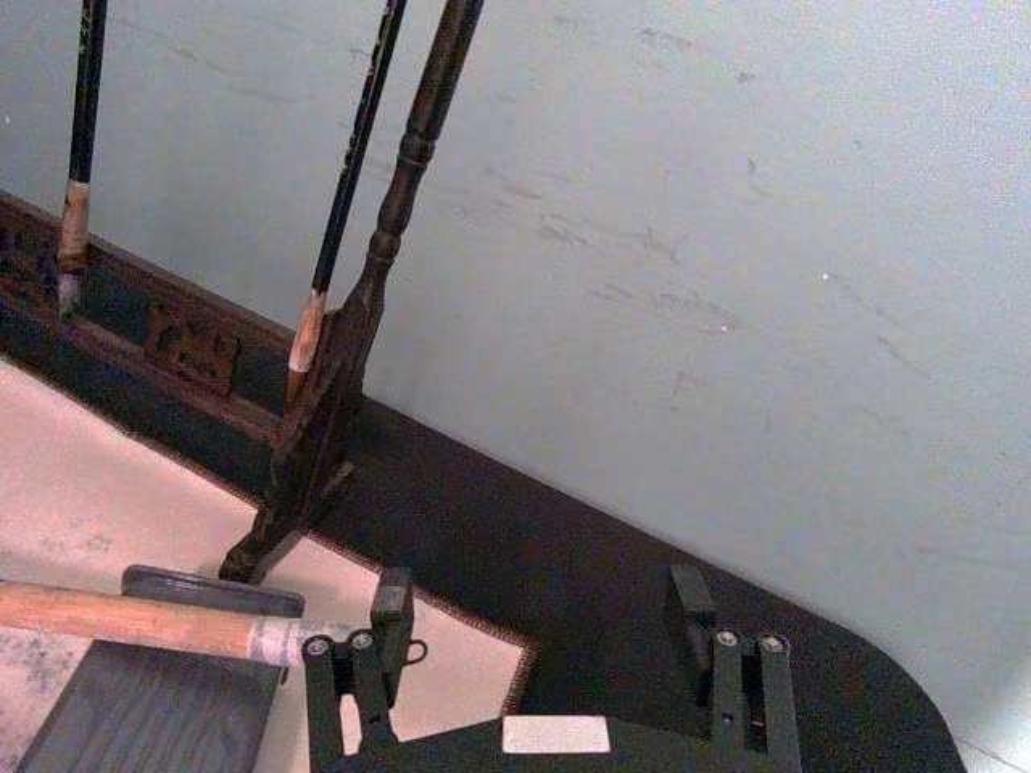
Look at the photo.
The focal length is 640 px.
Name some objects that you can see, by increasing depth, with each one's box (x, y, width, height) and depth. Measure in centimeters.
- wooden handled brush: [0, 581, 356, 86], 19.1 cm
- black calligraphy brush: [287, 0, 119, 407], 26.9 cm
- beige mat: [0, 359, 533, 414], 29.9 cm

